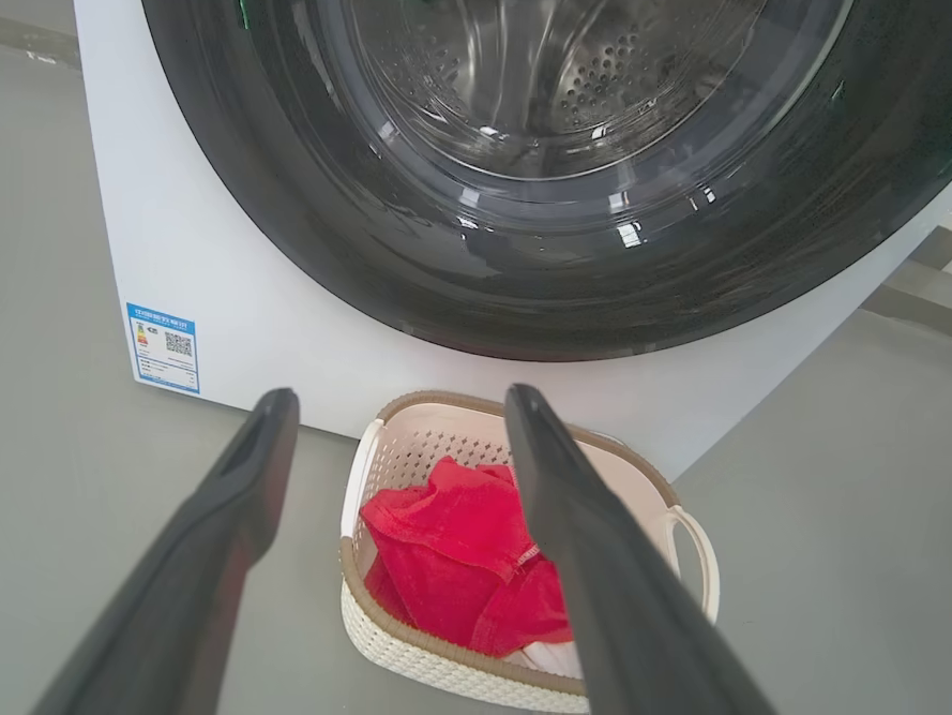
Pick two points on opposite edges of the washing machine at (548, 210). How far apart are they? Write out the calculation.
Real size ~ 58.3 cm
Endpoints: (104, 210), (948, 210)
Size in pixels = 948 - 104 = 844 px
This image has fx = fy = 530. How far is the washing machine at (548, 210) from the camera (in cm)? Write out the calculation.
Distance = focal length * real size / size in pixels = 530 * 58.3 / 844 = 36.6 cm
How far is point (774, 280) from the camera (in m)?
0.33
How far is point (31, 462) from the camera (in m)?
0.47
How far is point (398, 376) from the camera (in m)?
0.49
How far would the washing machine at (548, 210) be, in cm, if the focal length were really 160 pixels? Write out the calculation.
Distance = focal length * real size / size in pixels = 160 * 58.3 / 844 = 11.1 cm
